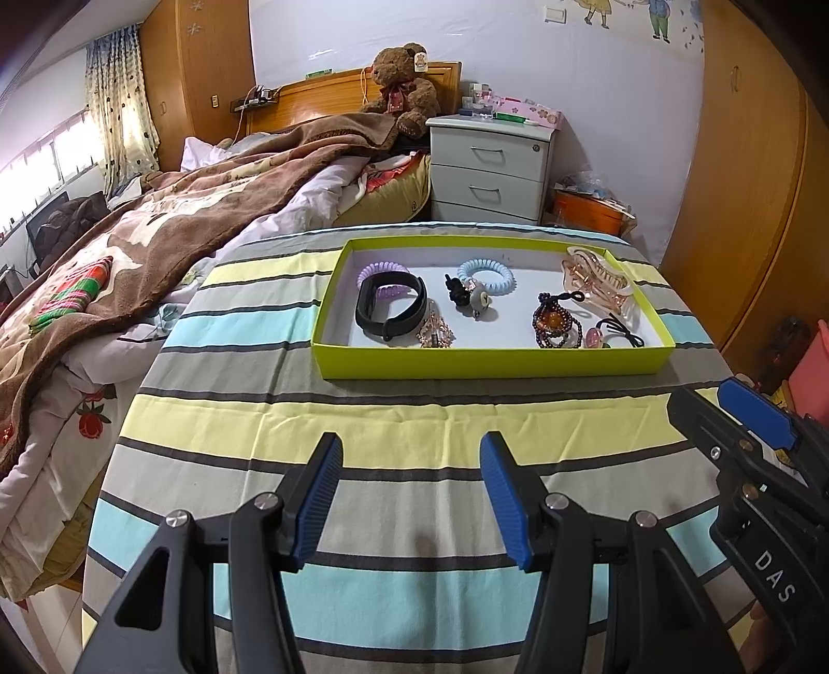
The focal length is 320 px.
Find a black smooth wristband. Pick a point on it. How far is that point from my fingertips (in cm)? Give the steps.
Where the fingertips would meet: at (409, 439), depth ≈ 13.1 cm
Black smooth wristband: at (395, 326), depth ≈ 23.2 cm
Ahead = object depth - fingertip depth = 23.2 - 13.1 = 10.1 cm
Right of the fingertips ≈ -1.0 cm
Down from the fingertips ≈ -5.7 cm
Distance = √(ahead² + right² + down²) = √(10.1² + (-1.0)² + (-5.7)²) = 11.6 cm
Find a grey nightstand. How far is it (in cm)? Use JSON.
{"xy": [490, 167], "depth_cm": 87.0}
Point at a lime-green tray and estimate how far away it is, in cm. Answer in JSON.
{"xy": [338, 361], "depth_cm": 20.6}
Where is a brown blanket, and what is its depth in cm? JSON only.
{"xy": [156, 235], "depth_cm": 56.6}
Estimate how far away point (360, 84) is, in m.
1.149
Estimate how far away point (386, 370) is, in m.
0.212
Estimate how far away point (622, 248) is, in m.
0.362
